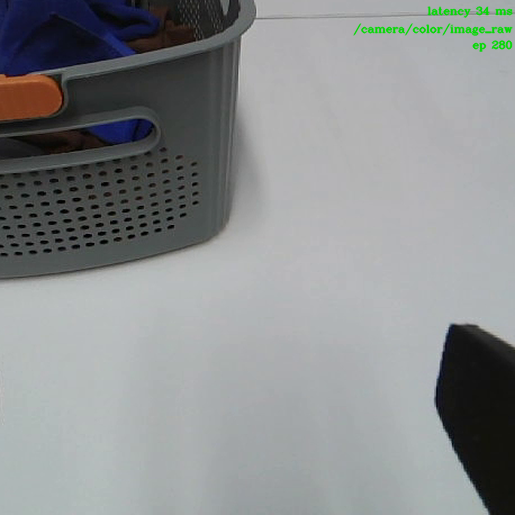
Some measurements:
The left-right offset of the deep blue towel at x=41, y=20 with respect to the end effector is 0.145 m to the left.
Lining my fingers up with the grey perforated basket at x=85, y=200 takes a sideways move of 0.086 m to the left.
